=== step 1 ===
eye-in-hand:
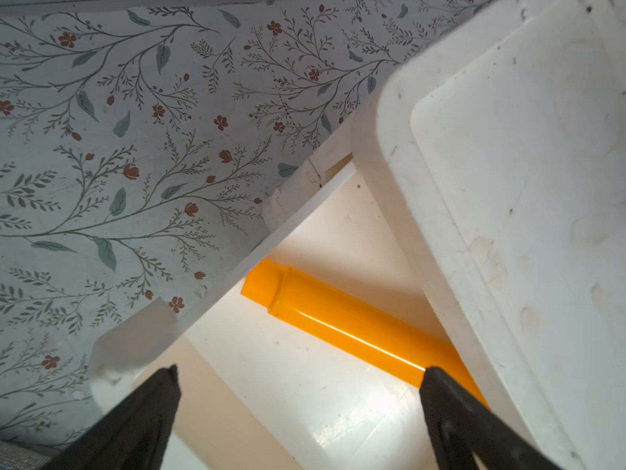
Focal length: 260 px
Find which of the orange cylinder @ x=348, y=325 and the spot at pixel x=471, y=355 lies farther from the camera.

orange cylinder @ x=348, y=325

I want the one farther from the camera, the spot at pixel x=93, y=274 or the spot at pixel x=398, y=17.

spot at pixel x=398, y=17

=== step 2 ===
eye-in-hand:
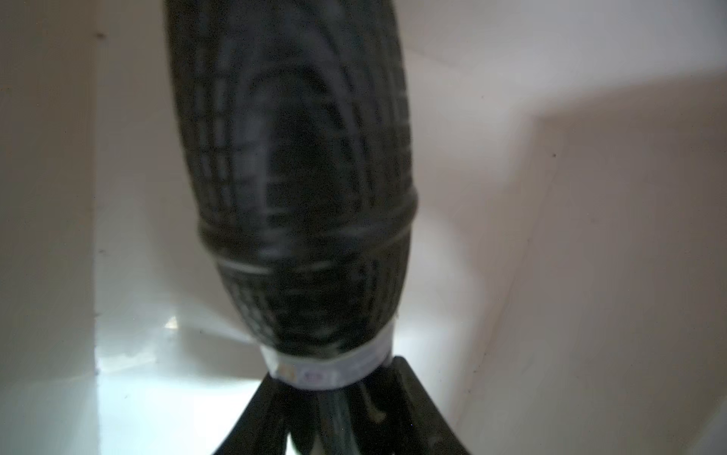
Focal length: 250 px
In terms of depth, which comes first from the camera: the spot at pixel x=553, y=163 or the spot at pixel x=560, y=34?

spot at pixel x=560, y=34

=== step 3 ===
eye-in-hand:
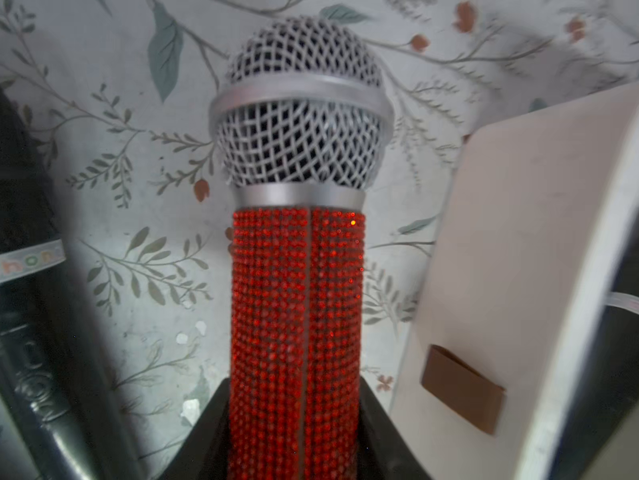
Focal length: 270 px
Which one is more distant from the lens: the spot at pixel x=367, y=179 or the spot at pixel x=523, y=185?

spot at pixel x=523, y=185

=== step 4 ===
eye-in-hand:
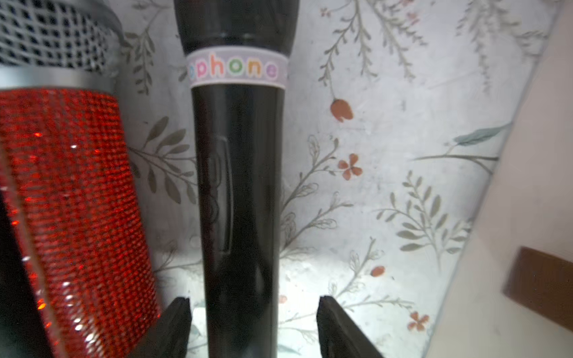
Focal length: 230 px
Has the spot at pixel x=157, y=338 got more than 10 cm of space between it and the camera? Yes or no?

No

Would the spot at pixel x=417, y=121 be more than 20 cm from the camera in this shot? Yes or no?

No

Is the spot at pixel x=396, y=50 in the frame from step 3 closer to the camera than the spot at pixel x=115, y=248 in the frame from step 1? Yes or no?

Yes

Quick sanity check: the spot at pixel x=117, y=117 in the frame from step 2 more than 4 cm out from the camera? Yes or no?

Yes

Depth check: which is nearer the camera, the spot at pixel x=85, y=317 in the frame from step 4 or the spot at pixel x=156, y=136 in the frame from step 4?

spot at pixel x=85, y=317 in the frame from step 4

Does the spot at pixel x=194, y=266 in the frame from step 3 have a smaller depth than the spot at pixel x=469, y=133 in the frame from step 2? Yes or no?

No

